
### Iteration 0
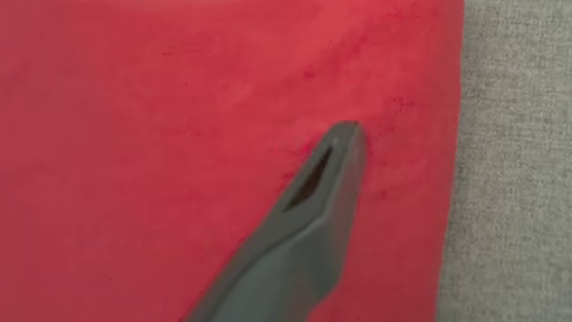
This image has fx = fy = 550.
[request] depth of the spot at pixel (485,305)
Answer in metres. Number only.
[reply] 0.123
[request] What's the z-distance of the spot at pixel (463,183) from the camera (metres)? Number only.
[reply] 0.134

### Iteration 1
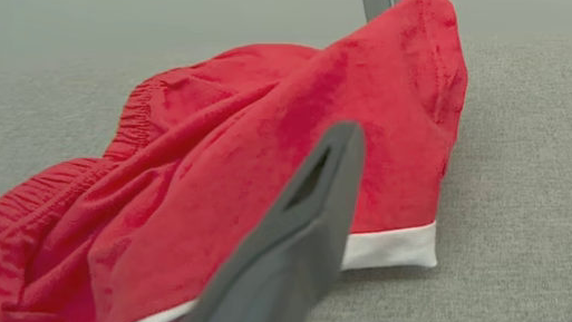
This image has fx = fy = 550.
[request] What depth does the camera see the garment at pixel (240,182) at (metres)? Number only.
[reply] 0.214
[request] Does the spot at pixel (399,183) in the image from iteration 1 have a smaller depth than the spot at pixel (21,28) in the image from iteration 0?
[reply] no

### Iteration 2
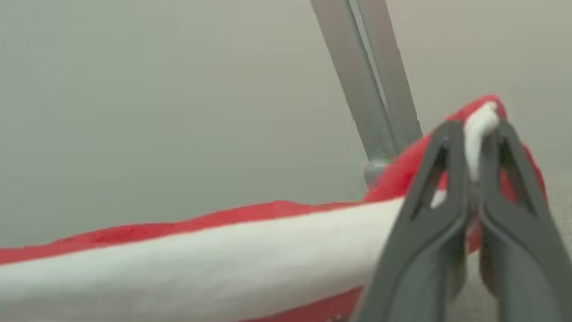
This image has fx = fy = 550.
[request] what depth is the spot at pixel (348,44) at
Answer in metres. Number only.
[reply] 0.610
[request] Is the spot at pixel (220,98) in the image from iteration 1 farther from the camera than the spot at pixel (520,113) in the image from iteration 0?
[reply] yes
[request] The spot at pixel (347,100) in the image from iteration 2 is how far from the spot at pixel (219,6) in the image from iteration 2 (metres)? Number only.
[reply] 0.175
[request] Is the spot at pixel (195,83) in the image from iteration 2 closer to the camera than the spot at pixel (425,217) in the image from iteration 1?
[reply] no
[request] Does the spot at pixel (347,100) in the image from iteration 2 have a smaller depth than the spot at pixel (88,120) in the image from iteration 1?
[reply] no
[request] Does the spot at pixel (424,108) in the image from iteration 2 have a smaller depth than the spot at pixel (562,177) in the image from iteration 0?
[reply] no
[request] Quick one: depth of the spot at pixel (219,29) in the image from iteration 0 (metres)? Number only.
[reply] 0.134
